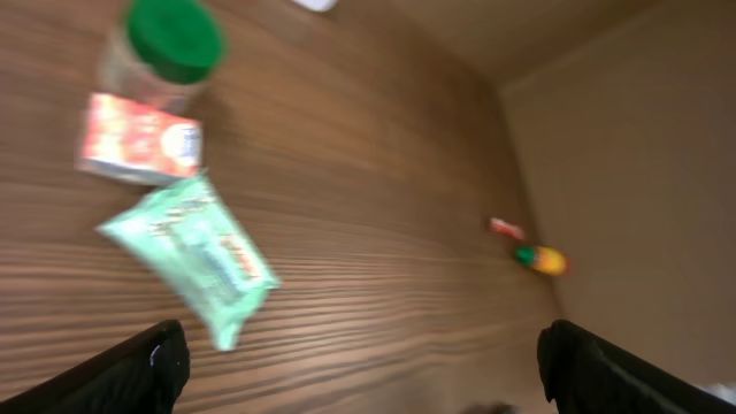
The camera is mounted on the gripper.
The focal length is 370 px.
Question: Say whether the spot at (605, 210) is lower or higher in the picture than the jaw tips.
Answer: higher

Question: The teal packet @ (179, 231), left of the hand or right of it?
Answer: left

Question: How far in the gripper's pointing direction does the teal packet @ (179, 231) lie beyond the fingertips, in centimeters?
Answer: 16.7

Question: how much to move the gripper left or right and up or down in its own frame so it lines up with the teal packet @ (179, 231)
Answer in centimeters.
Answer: 13.9 to the left / 6.4 down

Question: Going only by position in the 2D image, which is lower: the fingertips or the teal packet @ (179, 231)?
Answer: the fingertips

